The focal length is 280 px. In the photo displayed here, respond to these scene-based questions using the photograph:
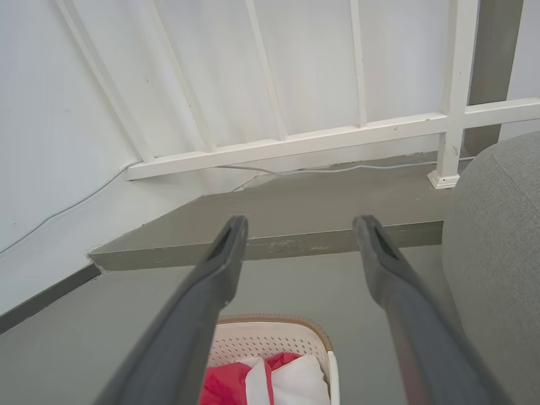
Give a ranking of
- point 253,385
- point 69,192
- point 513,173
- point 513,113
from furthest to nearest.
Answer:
1. point 69,192
2. point 513,113
3. point 253,385
4. point 513,173

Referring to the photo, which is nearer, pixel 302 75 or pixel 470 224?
pixel 470 224

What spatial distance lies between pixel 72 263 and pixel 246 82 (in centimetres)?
74.6

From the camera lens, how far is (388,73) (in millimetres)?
784

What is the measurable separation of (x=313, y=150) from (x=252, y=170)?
40.2 centimetres

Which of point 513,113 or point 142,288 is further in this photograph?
point 142,288

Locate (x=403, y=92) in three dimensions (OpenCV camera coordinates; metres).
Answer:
(0.405, -0.336, 0.805)

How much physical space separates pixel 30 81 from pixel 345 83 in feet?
2.618

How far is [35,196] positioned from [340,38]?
910mm

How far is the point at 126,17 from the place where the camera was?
694 mm

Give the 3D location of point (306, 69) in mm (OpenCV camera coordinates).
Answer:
(111, -400, 817)

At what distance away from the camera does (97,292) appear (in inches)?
31.84

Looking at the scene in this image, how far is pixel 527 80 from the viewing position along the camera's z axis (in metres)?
0.693

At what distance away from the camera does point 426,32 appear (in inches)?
27.83

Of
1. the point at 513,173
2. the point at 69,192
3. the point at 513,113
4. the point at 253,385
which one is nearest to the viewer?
the point at 513,173

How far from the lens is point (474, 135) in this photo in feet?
2.595

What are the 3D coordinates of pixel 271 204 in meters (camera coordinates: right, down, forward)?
(0.007, 0.006, 0.810)

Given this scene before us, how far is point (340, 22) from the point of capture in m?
0.735

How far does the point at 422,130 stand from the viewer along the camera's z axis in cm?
60.6

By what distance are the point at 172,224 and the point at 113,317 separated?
0.285 metres

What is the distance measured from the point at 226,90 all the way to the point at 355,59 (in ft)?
1.512

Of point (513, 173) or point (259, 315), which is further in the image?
point (259, 315)

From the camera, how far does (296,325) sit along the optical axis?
1.367ft
